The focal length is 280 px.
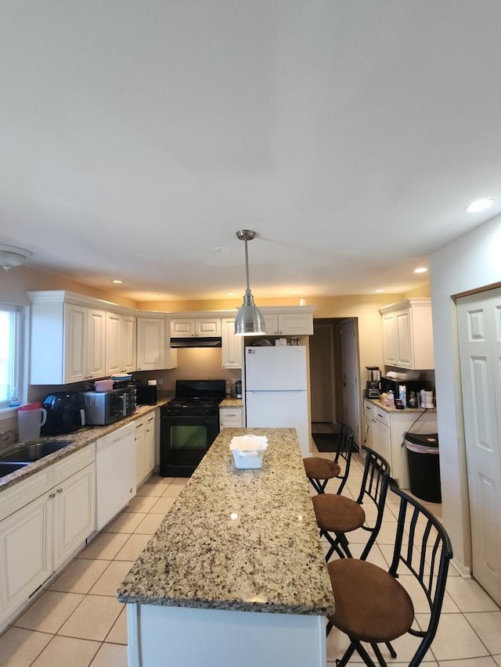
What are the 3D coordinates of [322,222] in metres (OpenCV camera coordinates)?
(0.45, -0.70, 1.78)

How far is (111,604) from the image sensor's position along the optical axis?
1.84m

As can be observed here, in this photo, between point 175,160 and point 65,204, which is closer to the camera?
point 175,160

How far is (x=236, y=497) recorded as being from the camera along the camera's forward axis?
1.49 metres

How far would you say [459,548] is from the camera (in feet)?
6.81

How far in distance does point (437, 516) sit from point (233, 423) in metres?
2.33

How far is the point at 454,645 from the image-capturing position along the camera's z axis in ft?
5.11

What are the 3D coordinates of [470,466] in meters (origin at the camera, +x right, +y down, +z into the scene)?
(1.57, 0.95, 2.01)

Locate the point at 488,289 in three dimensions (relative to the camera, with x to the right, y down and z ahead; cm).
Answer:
(154, -28, 182)

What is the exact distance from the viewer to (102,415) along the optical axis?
2.76 metres

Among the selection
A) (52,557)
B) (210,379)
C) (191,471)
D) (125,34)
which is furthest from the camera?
(210,379)

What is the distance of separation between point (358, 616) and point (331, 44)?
194 centimetres

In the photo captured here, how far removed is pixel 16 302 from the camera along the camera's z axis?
249cm

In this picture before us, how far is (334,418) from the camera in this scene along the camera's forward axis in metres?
6.00

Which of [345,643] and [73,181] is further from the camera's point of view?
[345,643]

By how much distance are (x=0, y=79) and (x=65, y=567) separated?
297 cm

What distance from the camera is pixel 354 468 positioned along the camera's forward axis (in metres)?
3.86

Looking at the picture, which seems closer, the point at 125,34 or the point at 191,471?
the point at 125,34

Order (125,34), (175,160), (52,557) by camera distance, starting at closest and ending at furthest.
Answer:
(125,34) → (175,160) → (52,557)

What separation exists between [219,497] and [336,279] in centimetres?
264

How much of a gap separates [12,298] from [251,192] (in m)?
2.37

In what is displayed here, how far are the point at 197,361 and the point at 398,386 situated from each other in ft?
9.37

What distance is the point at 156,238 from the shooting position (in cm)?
199
